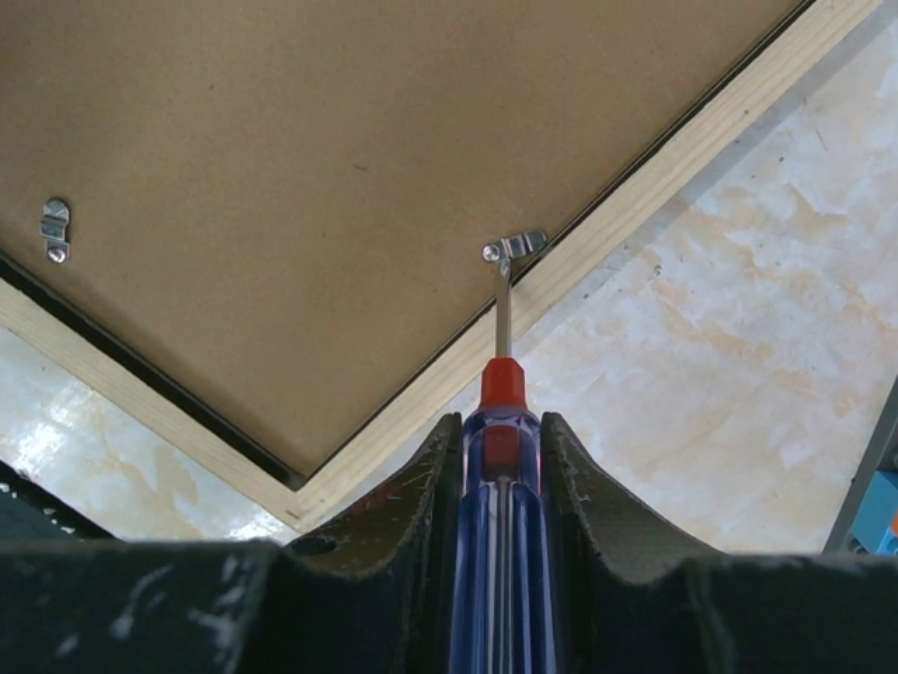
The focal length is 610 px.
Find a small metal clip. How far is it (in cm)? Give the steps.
Pixel: (56, 216)
Endpoints: (55, 198), (55, 263)
Apparent span = 263 − 198 = 65 px
Real span ≈ 2.2 cm
Depth = focal length × real span / apparent span = 610 × 2.2 / 65 = 20.6 cm
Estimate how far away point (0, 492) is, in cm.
24.8
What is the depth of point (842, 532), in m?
0.273
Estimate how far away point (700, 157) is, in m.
0.196
